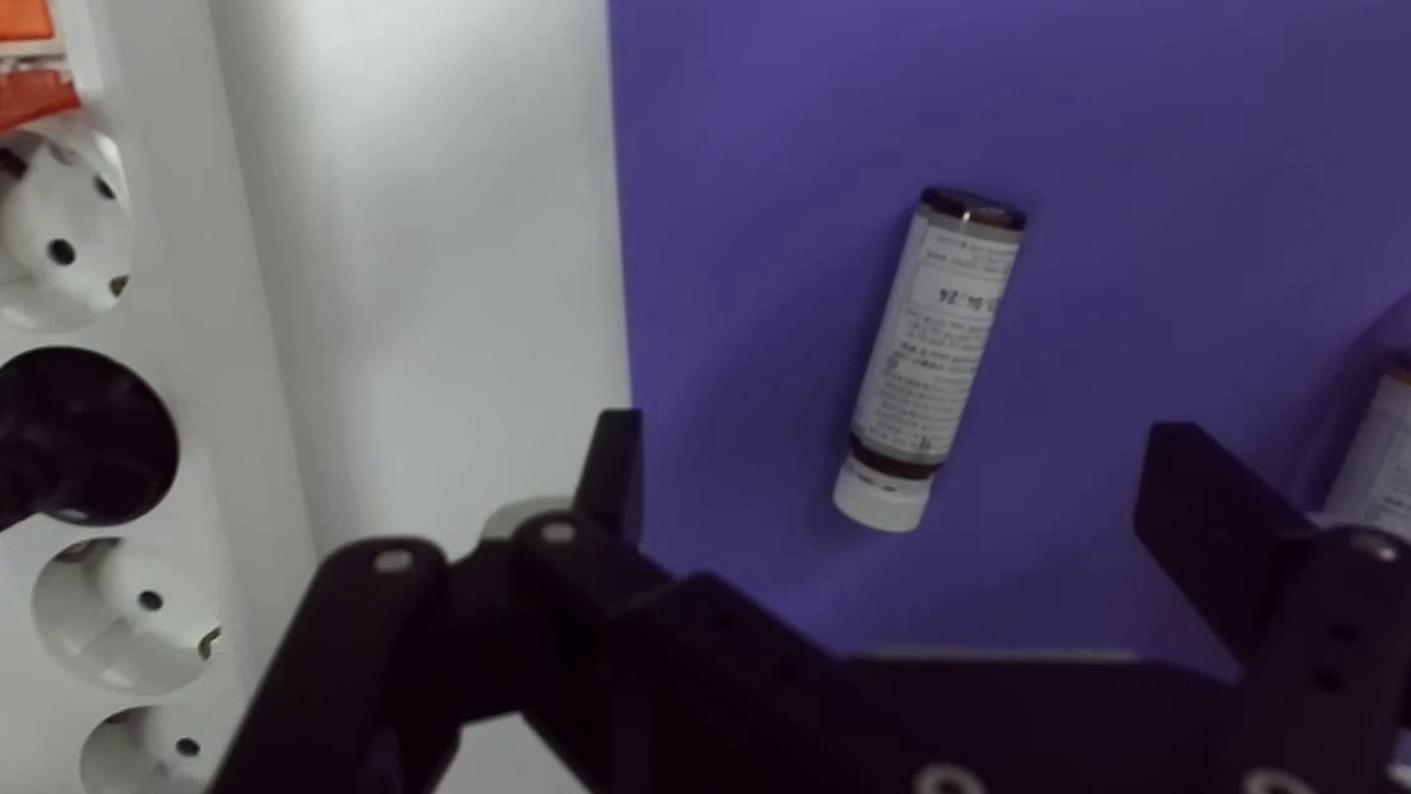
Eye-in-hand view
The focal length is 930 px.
1. The vial at [962, 246] — how wide is it in reality?
2.4 cm
2. How long is the vial at [962, 246]?
A. 16.1 cm B. 8.5 cm
B. 8.5 cm
3. distance camera the vial at [962, 246]
A. 20.9 cm B. 34.3 cm
A. 20.9 cm
